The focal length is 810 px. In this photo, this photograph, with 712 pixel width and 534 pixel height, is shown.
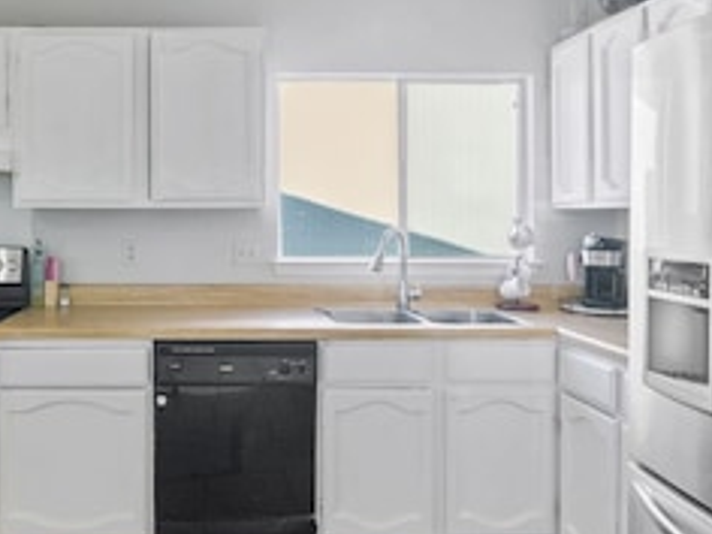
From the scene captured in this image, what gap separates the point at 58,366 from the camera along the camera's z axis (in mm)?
2872

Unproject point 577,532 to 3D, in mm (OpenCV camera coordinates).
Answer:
(721, 901, 3080)

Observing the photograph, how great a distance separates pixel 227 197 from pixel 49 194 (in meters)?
0.74

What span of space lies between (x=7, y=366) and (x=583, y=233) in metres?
2.59

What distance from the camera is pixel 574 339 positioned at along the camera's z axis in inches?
120

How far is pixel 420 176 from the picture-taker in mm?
3820

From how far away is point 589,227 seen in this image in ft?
12.9

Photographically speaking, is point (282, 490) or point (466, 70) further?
point (466, 70)

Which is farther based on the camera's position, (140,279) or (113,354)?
(140,279)

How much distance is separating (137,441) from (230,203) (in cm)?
103

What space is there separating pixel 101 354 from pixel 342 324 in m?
0.91

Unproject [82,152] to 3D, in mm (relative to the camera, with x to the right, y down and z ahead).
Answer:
(-1152, -481, 3208)

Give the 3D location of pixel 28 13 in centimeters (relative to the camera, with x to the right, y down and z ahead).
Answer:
(-150, -115, 341)

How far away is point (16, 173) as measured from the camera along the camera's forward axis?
10.4 feet

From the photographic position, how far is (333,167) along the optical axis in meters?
3.75

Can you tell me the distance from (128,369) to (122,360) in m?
0.04

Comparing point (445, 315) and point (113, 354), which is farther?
point (445, 315)

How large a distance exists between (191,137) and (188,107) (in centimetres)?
13

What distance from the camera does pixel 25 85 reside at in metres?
3.13

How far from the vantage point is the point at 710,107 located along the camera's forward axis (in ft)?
5.73

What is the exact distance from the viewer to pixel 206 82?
10.8ft
